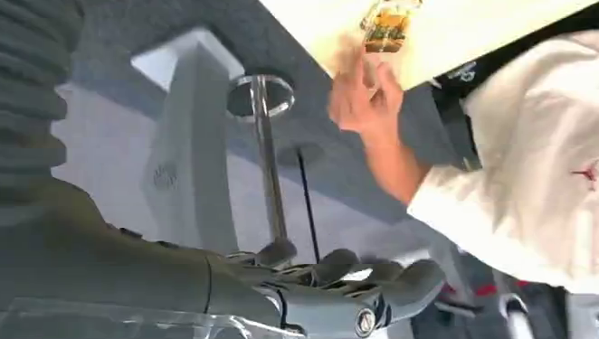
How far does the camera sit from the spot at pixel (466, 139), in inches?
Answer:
Approximately 38.2 inches.
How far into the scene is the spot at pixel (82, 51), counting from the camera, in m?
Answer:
Approximately 1.312 meters.
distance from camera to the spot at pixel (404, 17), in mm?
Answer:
Approximately 470 millimeters.
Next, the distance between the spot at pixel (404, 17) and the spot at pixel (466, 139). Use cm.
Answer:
Approximately 59.2 centimeters.
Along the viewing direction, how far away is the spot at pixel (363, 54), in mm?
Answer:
Approximately 515 millimeters.
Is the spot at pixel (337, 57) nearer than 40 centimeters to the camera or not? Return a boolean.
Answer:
False
